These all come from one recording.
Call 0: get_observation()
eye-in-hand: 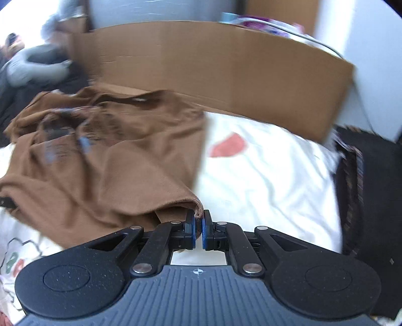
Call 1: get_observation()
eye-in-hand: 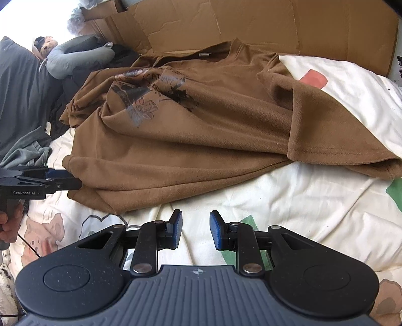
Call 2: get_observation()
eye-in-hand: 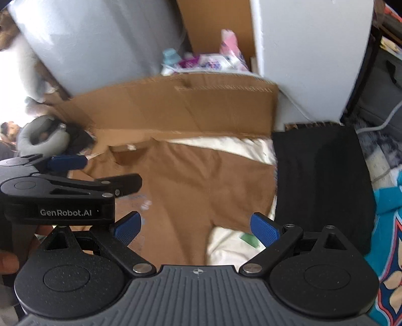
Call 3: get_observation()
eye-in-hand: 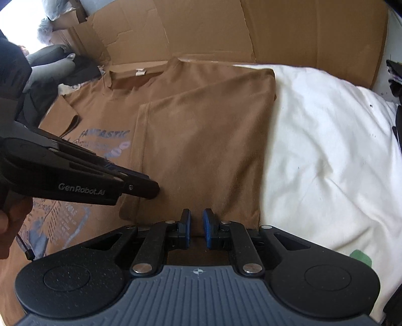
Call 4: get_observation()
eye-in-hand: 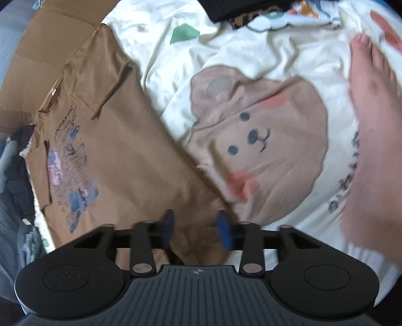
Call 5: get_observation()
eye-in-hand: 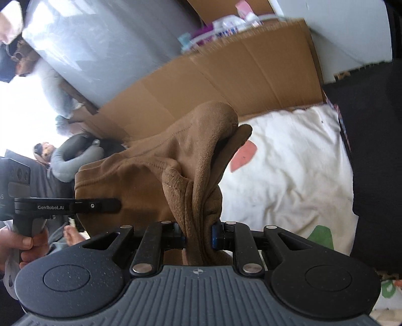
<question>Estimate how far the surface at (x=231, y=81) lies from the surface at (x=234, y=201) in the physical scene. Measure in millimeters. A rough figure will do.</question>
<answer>260 millimeters</answer>
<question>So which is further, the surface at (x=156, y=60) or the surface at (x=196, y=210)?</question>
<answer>The surface at (x=156, y=60)</answer>
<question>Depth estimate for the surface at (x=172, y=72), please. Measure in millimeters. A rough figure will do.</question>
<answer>419 millimeters</answer>
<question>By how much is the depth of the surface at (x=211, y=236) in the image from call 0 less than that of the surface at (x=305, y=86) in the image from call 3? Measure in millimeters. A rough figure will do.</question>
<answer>118 millimeters</answer>
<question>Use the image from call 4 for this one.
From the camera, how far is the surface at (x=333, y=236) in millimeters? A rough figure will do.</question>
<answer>182 millimeters</answer>
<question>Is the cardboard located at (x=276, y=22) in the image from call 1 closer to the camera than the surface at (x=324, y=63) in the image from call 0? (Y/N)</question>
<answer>N</answer>
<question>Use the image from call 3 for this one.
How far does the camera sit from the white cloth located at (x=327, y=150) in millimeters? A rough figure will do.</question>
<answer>165 millimeters</answer>
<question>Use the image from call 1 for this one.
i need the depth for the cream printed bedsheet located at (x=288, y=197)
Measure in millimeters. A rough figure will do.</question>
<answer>193 millimeters</answer>
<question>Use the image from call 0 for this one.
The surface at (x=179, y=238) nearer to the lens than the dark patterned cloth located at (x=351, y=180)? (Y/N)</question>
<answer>Y</answer>
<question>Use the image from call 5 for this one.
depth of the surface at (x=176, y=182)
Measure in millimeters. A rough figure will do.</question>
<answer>110 millimeters</answer>
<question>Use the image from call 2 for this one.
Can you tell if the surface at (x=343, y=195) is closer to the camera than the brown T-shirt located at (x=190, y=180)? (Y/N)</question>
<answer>Y</answer>
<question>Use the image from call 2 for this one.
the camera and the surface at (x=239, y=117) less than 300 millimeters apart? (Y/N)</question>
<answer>N</answer>
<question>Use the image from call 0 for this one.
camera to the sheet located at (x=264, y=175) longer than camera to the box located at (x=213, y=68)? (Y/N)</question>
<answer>N</answer>
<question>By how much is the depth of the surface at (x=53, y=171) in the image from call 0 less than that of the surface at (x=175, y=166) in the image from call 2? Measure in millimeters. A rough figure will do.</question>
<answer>322 millimeters</answer>
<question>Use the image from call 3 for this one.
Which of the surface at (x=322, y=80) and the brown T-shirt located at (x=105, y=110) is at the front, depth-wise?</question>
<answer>The surface at (x=322, y=80)</answer>
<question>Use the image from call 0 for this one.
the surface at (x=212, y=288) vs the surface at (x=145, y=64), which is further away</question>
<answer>The surface at (x=145, y=64)</answer>
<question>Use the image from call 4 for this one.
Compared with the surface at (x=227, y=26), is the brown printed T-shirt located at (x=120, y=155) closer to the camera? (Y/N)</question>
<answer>N</answer>
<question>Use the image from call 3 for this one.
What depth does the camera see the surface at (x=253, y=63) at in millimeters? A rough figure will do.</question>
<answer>311 millimeters</answer>
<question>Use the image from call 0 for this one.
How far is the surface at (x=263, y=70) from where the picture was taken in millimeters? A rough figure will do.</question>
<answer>320 millimeters</answer>
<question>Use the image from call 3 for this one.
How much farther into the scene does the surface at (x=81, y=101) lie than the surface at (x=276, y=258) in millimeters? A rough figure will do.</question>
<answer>317 millimeters</answer>
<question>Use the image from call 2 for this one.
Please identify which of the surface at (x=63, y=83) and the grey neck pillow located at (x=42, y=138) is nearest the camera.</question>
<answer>The surface at (x=63, y=83)</answer>
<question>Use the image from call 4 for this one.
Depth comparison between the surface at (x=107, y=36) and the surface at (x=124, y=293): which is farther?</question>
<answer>The surface at (x=107, y=36)</answer>
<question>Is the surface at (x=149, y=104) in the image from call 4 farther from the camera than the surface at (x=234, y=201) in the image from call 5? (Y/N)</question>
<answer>N</answer>
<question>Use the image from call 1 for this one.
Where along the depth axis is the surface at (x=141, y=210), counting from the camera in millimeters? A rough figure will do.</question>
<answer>246 millimeters</answer>
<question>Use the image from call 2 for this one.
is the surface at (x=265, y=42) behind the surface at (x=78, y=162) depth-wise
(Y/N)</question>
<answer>Y</answer>
